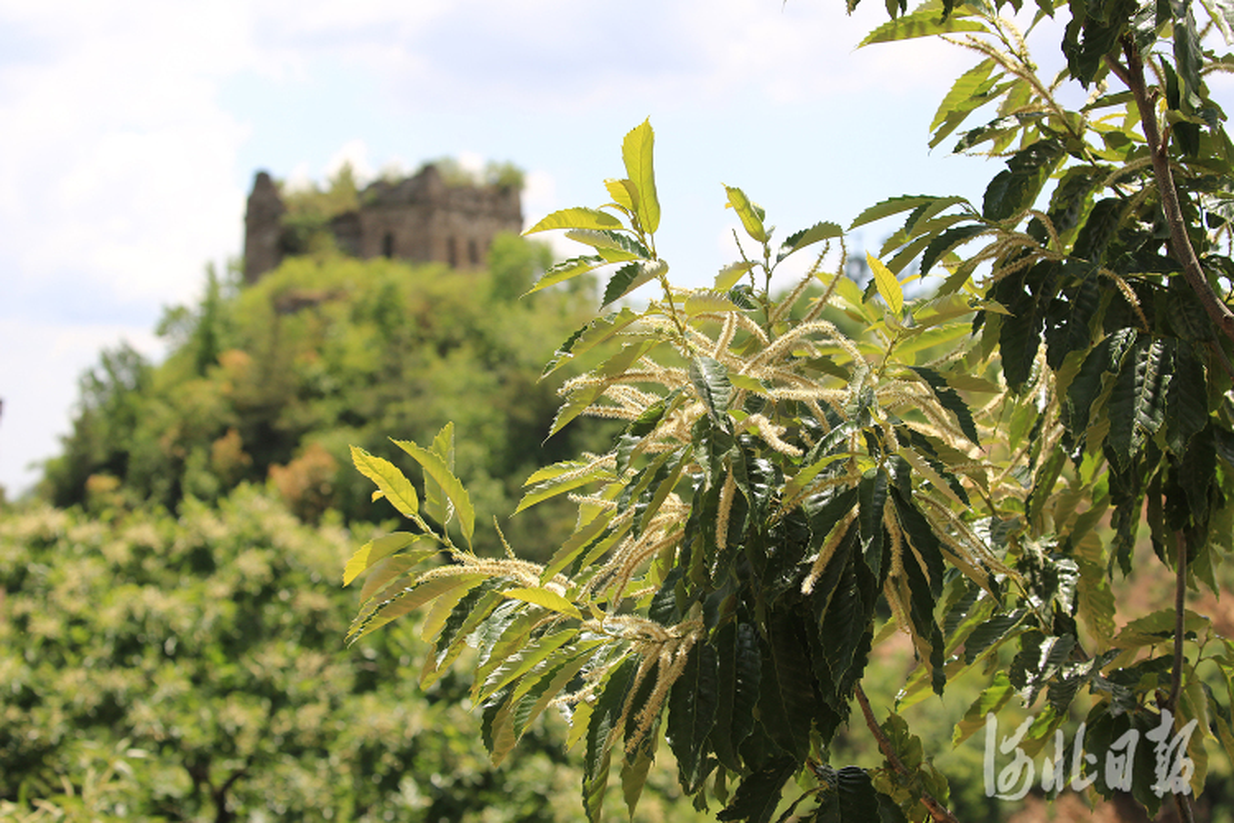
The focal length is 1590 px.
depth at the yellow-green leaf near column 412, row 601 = 1.78 m
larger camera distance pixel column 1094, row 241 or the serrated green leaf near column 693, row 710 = pixel column 1094, row 241
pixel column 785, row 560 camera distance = 1.71 m
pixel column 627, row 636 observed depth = 1.68 m
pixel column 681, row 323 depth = 1.71 m
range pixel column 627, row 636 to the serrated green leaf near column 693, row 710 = 0.10 m
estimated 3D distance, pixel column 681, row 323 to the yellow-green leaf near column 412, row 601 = 0.44 m
